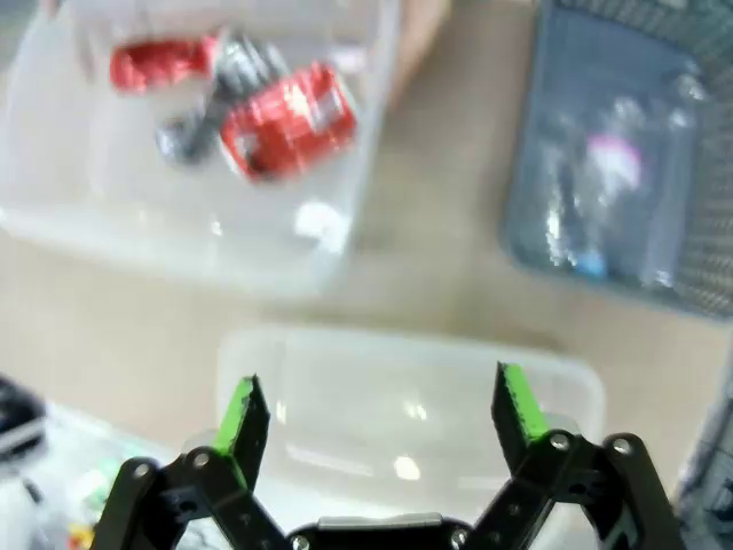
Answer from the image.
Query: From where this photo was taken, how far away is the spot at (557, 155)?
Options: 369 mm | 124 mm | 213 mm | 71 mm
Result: 369 mm
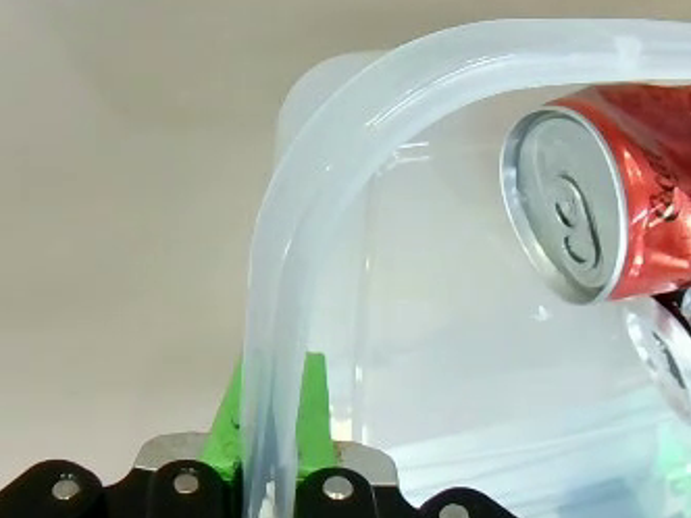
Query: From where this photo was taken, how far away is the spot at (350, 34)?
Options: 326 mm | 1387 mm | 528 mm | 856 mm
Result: 326 mm
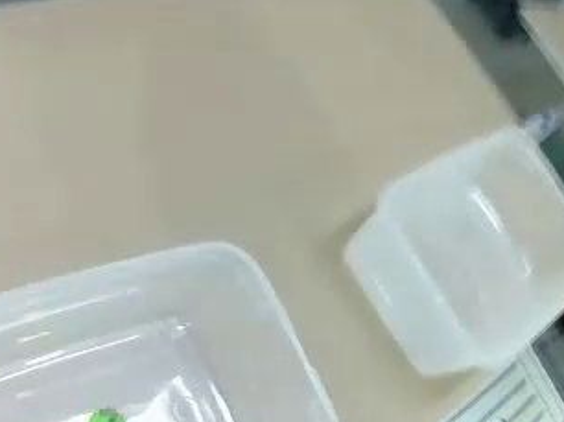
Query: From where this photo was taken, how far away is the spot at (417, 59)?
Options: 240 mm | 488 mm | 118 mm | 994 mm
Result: 994 mm
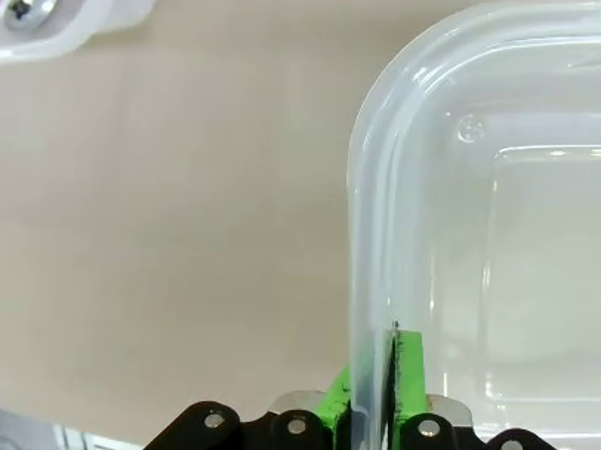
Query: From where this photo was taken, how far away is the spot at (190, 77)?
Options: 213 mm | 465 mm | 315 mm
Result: 315 mm
